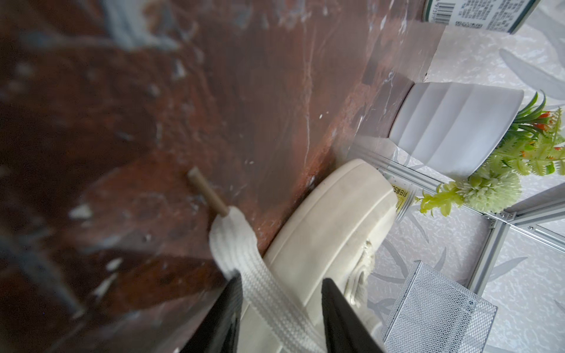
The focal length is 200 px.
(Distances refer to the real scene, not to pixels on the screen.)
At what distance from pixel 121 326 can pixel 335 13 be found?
0.369ft

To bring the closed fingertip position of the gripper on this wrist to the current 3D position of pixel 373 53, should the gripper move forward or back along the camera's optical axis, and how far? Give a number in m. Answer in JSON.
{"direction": "forward", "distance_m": 0.022}

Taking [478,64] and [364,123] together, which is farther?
[478,64]

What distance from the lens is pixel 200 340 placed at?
0.06 m

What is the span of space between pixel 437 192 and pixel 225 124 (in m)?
0.39

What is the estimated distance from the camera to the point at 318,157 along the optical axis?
12.0cm

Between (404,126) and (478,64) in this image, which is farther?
(478,64)

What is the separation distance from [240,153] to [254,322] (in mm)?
94

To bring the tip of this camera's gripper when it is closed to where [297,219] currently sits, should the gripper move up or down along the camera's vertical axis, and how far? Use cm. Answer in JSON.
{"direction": "up", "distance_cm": 2.6}

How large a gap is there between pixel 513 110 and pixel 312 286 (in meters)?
0.31

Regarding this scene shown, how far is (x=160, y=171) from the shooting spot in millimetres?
44

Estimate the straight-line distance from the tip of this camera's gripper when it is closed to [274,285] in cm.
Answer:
0.3

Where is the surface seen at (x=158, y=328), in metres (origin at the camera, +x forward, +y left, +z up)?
(0.068, 0.042, -0.049)

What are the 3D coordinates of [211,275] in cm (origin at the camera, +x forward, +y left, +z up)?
(8.0, 2.8, -3.8)

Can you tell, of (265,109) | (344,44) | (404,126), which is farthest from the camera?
(404,126)

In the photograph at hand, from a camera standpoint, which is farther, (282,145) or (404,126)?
(404,126)

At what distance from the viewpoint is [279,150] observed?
0.08m

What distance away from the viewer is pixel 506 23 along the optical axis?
14.1 cm

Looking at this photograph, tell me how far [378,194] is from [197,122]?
4.75 inches

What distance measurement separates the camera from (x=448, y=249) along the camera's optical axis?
0.66 meters

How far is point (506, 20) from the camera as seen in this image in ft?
0.46

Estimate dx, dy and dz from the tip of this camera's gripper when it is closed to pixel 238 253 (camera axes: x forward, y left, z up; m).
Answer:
(-0.015, 0.016, 0.022)

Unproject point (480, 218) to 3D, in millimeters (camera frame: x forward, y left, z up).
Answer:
(659, -662, -132)

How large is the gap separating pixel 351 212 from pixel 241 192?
0.247 feet

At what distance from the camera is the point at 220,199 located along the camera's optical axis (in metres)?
0.07

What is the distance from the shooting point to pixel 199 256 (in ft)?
0.23

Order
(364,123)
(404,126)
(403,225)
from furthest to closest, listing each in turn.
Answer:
(403,225), (404,126), (364,123)
